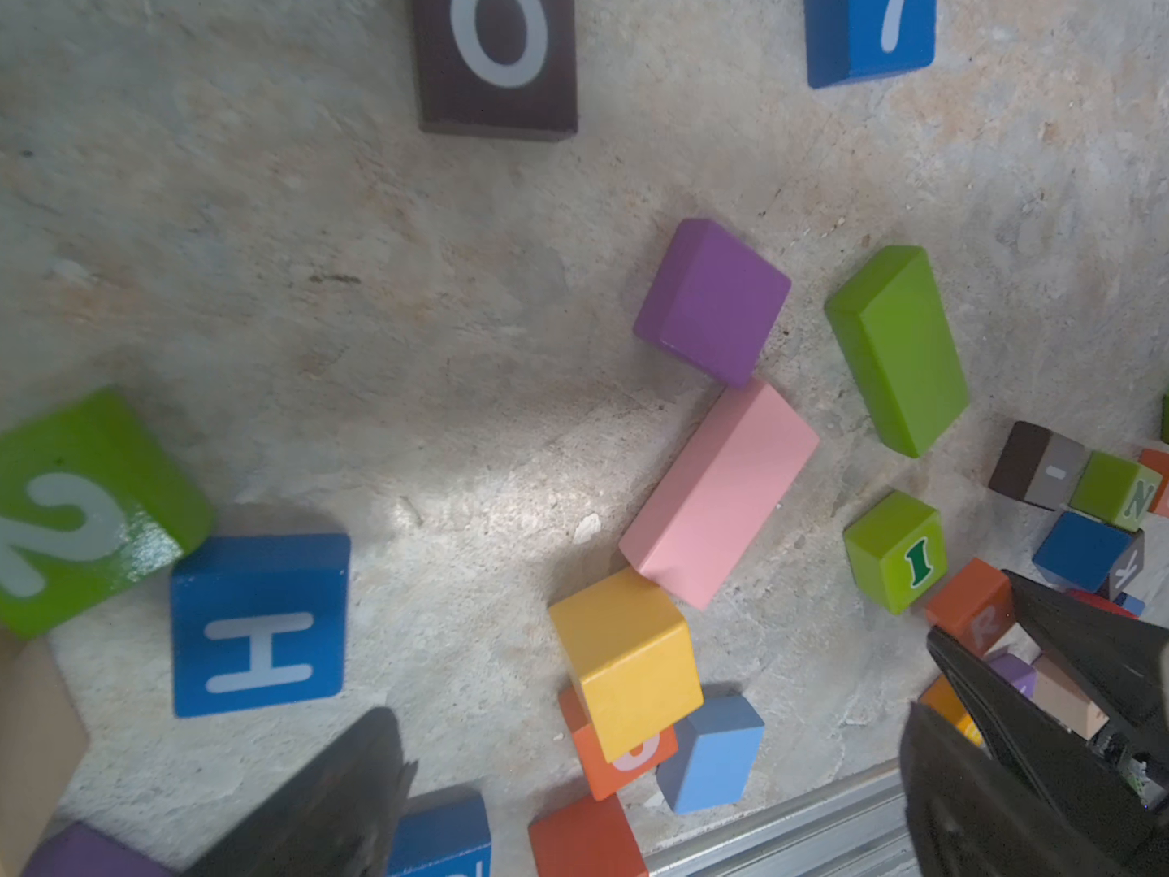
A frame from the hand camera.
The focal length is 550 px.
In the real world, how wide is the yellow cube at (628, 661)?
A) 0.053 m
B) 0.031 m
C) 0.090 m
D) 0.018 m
B
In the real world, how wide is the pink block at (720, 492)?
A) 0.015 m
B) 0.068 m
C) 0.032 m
C
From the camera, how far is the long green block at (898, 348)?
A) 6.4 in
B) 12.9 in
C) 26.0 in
A
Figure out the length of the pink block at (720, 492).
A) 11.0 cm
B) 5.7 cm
B
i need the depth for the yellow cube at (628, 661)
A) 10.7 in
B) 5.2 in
B
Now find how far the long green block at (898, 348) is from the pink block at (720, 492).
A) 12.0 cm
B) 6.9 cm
B
